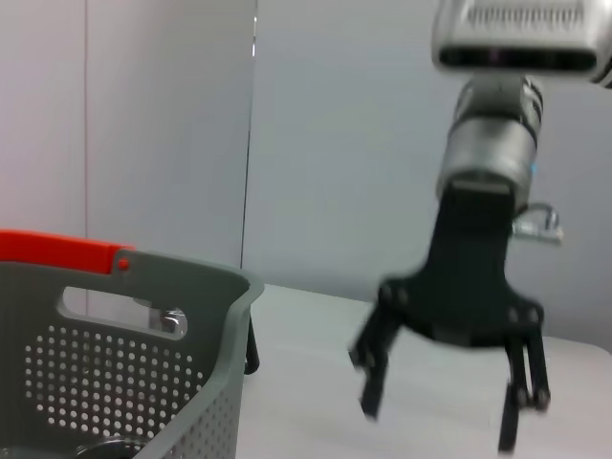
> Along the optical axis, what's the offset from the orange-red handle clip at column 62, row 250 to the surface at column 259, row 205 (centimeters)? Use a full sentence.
Measured from the camera, the surface at column 259, row 205 sits behind the orange-red handle clip at column 62, row 250 by 52.8 cm.
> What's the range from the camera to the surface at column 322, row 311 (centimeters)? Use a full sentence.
The image puts the surface at column 322, row 311 at a depth of 85.7 cm.
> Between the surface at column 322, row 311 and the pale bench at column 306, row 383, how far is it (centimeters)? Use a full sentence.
A straight line from the pale bench at column 306, row 383 to the surface at column 322, row 311 would be 22.4 cm long.
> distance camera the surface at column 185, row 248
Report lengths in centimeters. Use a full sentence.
The surface at column 185, row 248 sits 83.2 cm from the camera.
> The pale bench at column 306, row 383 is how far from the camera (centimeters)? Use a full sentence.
The depth of the pale bench at column 306, row 383 is 64.1 cm.
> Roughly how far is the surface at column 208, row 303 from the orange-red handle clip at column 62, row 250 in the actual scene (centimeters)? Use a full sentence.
Between the surface at column 208, row 303 and the orange-red handle clip at column 62, row 250, the distance is 12.4 cm.
